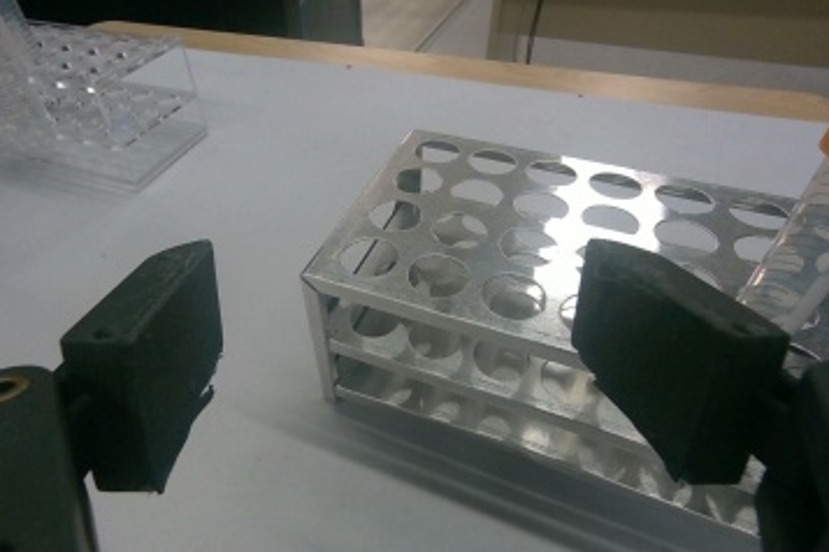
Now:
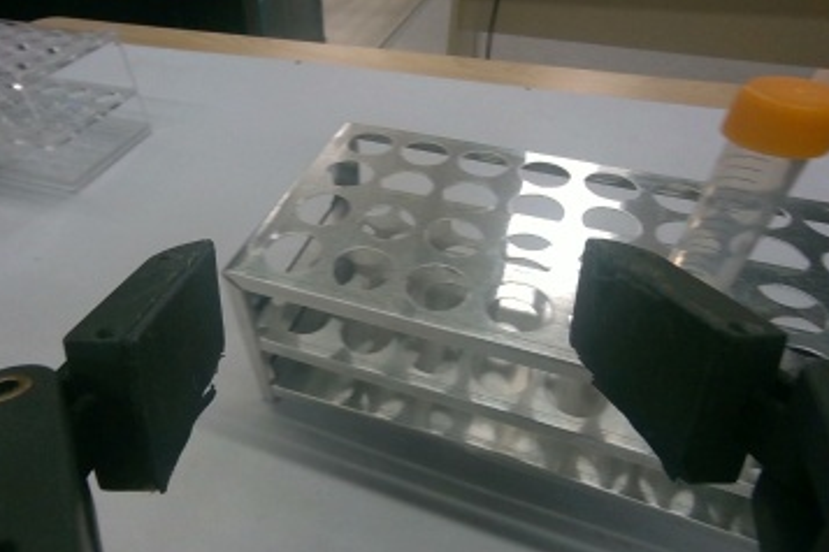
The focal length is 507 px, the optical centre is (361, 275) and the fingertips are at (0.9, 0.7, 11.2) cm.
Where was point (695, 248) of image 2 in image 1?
[778, 265]
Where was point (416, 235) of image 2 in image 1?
[490, 243]
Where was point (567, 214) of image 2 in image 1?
[641, 226]
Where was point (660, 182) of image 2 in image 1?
[735, 195]
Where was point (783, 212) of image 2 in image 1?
out of view
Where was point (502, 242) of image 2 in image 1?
[575, 252]
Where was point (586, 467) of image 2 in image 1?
[647, 477]
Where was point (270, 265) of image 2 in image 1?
[346, 269]
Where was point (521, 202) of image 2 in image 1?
[592, 214]
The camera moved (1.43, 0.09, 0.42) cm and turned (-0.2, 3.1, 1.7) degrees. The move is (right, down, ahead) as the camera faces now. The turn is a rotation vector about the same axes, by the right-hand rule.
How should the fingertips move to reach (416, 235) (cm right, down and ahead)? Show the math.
Match in image 1: (490, 243)
Lens distortion: small
With the camera's turn undone = (490, 243) rotated by (0.2, -3.1, -1.7) degrees = (460, 238)
Disparity in x = 460 − 416 = 44 px
Pixels from centre = 460 − 361 = 99 px
Depth = (focal length × move right − pixels from centre × move ahead) / disparity = (507 × 1.43 − 99 × 0.42) / 44 = (725.01 − 41.58) / 44 = 683.43 / 44 = 15.5 cm
Right of the camera = (x − centre x) × depth / focal length = (416 − 361) × 15.5 / 507 = 1.7 cm
Down from the camera = (y − centre y) × depth / focal length = (235 − 275) × 15.5 / 507 = -1.2 cm
From the fingertips = (right, down, depth) − fingertips = (1.7, -1.2, 15.5) − (0.9, 0.7, 11.2) = (0.8, -1.9, 4.3) cm
Is that point where the fingertips would close? no
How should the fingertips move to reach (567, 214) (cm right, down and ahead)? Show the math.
Match in image 1: (641, 226)
Lens distortion: small
With the camera's turn undone = (641, 226) rotated by (0.2, -3.1, -1.7) degrees = (605, 218)
Disparity in x = 605 − 567 = 38 px
Pixels from centre = 605 − 361 = 244 px
Depth = (focal length × move right − pixels from centre × move ahead) / disparity = (507 × 1.43 − 244 × 0.42) / 38 = (725.01 − 102.48) / 38 = 622.53 / 38 = 16.4 cm
Right of the camera = (x − centre x) × depth / focal length = (567 − 361) × 16.4 / 507 = 6.7 cm
Down from the camera = (y − centre y) × depth / focal length = (214 − 275) × 16.4 / 507 = -2.0 cm
From the fingertips = (right, down, depth) − fingertips = (6.7, -2.0, 16.4) − (0.9, 0.7, 11.2) = (5.8, -2.7, 5.2) cm
Is that point where the fingertips would close? no
